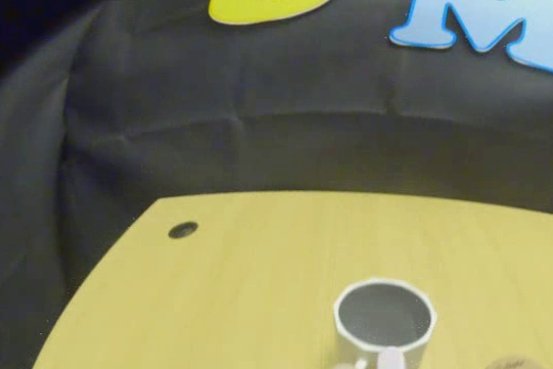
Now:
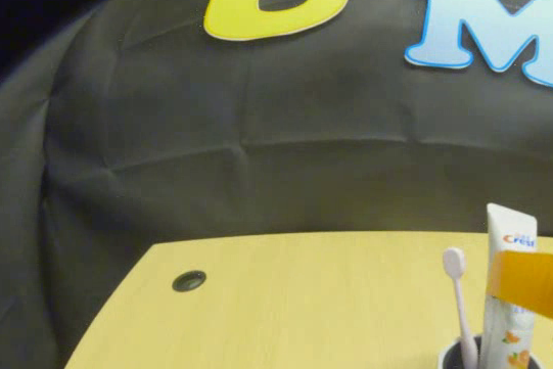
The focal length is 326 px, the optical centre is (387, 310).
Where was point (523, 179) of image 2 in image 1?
[503, 153]
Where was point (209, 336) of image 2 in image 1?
[186, 275]
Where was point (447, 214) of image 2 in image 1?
[423, 181]
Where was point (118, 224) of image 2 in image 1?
[128, 181]
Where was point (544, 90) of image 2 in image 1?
[528, 70]
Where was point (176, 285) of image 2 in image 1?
[172, 233]
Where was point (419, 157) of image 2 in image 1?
[399, 129]
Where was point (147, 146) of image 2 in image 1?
[158, 115]
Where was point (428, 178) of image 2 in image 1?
[407, 148]
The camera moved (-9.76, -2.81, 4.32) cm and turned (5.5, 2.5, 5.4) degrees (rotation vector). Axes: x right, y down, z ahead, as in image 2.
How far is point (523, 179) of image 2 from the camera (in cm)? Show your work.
Same point in image 1: (503, 153)
Lens distortion: too large to triangulate
Depth by eye ≈ 58.1 cm
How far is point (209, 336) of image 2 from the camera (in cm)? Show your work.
Same point in image 1: (186, 275)
Lens distortion: too large to triangulate
Depth by eye ≈ 37.7 cm
